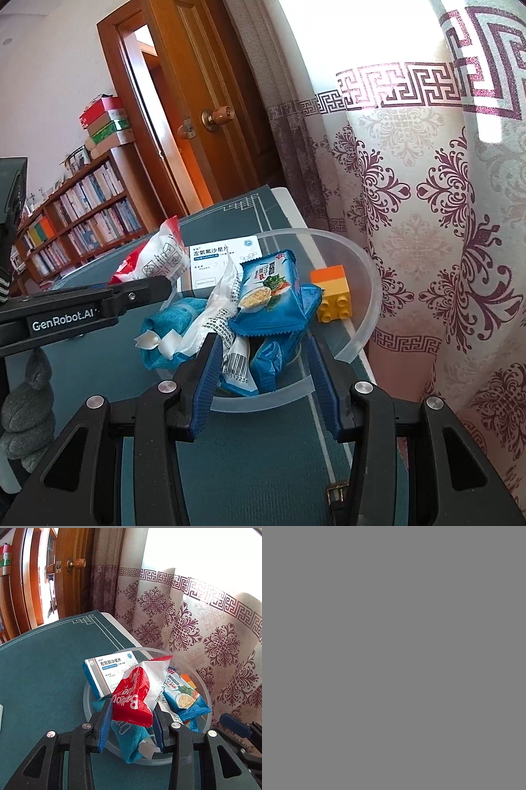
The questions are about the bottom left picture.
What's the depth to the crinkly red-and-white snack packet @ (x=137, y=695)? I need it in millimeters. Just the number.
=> 91
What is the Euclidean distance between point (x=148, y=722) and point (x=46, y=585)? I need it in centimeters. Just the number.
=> 302.1
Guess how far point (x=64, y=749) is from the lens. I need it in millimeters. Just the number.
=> 57
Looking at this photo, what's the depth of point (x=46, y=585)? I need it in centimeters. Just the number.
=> 185.4
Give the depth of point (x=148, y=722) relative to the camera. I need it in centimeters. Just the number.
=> 8.8
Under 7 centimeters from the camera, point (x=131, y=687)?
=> Nope
